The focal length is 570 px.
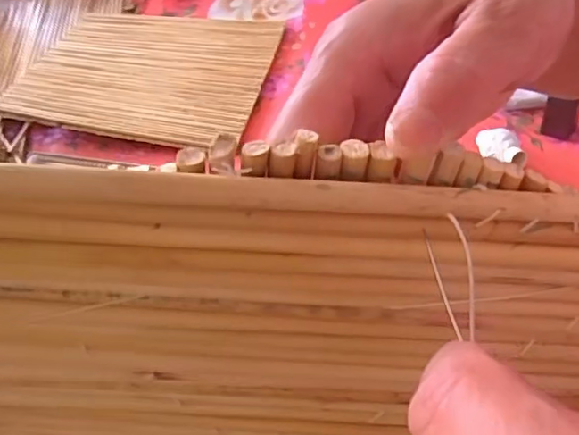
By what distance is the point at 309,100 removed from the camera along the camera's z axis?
0.555 ft

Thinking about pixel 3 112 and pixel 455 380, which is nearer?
pixel 455 380

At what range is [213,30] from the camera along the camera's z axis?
128.7 centimetres

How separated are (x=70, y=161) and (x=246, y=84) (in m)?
0.38

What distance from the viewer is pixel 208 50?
124.2 cm

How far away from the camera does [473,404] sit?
8.8 centimetres

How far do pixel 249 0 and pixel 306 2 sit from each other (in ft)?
0.46

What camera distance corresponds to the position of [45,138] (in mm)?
1148

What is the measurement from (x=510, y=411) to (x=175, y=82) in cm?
115.4

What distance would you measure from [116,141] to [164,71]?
0.19 metres

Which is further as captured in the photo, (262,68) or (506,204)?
(262,68)

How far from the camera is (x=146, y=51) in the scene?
124.5 centimetres

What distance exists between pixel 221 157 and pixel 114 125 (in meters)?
1.00

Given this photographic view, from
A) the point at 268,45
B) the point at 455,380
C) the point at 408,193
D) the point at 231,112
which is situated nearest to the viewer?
the point at 455,380

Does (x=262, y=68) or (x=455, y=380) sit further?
(x=262, y=68)

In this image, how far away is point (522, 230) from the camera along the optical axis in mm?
160

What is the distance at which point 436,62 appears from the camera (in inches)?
5.77

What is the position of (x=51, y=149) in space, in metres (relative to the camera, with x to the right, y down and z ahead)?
(-0.470, -0.134, 1.139)

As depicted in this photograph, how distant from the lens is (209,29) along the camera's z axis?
4.233 ft

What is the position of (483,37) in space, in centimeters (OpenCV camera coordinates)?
(5.1, -4.7, 14.8)

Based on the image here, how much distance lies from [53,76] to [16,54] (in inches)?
5.92

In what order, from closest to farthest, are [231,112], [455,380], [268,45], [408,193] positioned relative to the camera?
1. [455,380]
2. [408,193]
3. [231,112]
4. [268,45]

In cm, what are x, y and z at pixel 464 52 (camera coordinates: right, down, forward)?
(4.5, -4.2, 14.5)
